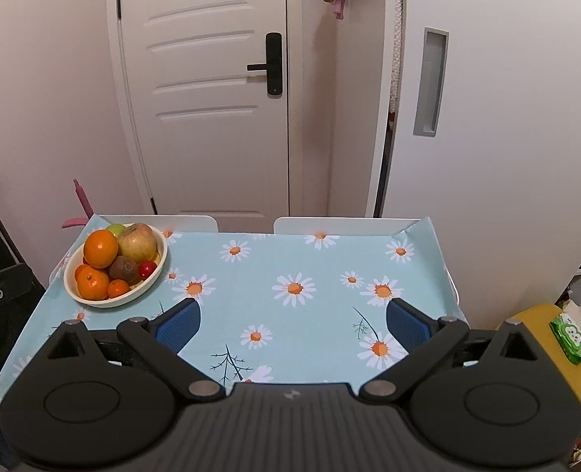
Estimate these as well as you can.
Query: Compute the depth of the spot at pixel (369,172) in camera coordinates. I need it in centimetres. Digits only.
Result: 55.5
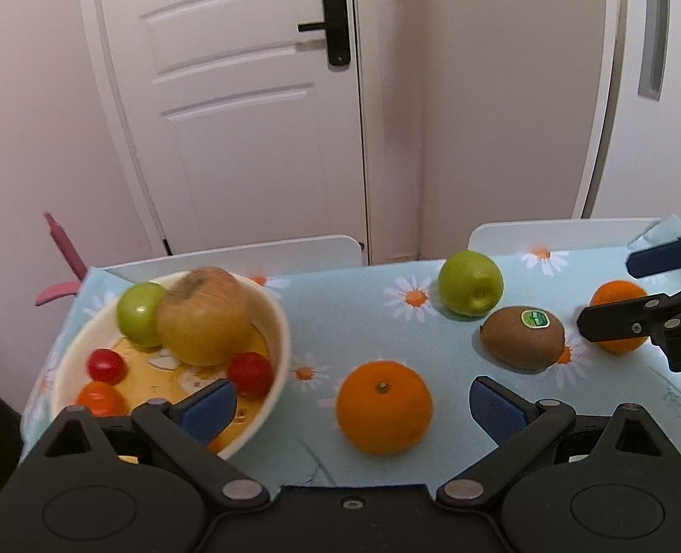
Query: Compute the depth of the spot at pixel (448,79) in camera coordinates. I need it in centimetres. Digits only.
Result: 79.8
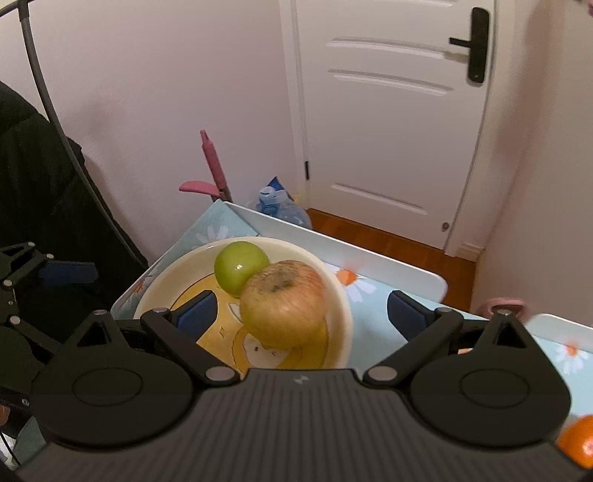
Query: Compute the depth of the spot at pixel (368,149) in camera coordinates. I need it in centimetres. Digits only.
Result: 113.5
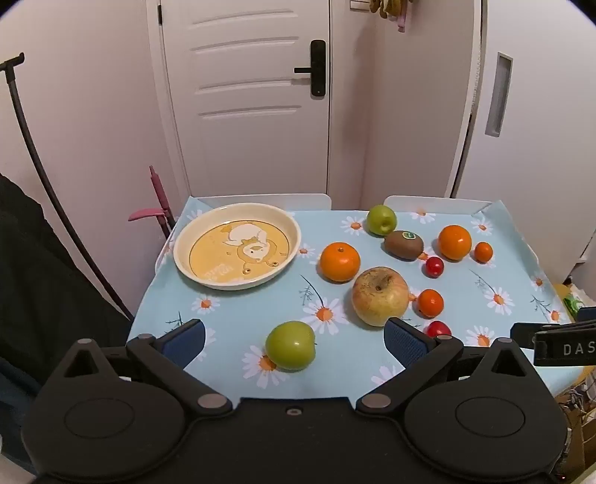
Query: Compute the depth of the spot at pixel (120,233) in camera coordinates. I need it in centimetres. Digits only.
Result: 91.9
